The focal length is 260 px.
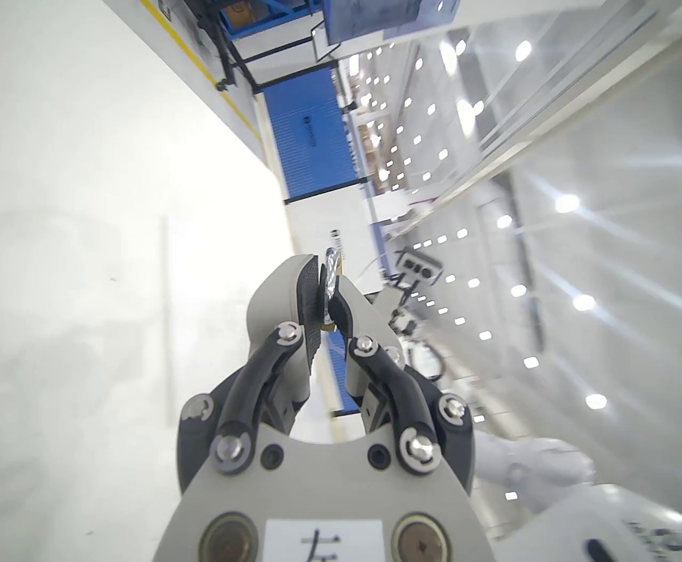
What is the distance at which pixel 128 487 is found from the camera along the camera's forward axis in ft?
0.526

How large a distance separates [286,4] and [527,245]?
4.705 m

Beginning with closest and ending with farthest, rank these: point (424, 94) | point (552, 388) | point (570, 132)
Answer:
point (570, 132), point (552, 388), point (424, 94)

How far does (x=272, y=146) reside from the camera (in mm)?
3011

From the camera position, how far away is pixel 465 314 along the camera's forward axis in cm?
624.2

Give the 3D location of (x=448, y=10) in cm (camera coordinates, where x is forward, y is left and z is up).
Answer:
(230.3, -116.6, 269.7)

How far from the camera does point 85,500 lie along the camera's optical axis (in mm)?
132

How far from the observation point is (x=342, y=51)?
261.4cm

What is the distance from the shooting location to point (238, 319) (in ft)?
1.157

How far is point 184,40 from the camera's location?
1.570 m

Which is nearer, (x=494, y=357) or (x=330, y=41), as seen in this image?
(x=330, y=41)

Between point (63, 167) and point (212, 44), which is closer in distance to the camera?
point (63, 167)

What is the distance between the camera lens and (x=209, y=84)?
1835mm

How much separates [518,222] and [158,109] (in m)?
5.386

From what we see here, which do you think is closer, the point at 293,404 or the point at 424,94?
the point at 293,404

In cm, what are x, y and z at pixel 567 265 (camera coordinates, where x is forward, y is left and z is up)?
(368.1, -357.9, 24.4)

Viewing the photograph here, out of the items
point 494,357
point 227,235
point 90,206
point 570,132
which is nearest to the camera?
point 90,206

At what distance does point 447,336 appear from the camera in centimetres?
673.6

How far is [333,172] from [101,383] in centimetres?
313.4

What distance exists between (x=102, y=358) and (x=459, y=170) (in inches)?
230.17

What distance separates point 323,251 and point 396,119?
477.9cm

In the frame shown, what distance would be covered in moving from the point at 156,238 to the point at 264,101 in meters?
3.488

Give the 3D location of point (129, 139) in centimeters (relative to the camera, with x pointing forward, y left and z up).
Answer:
(21.9, 18.4, 12.9)
